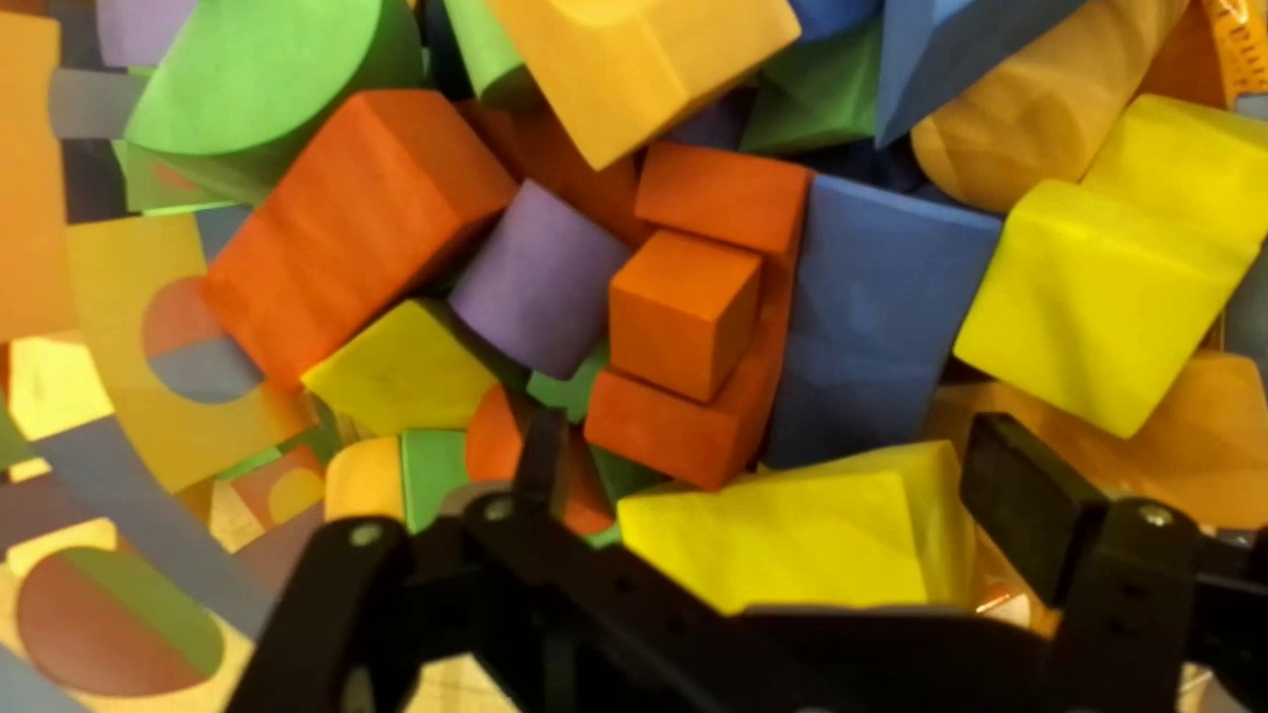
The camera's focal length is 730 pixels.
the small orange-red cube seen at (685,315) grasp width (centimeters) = 3.3
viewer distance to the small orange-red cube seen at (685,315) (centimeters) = 15.0
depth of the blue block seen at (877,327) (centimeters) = 15.9
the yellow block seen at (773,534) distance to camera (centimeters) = 15.9
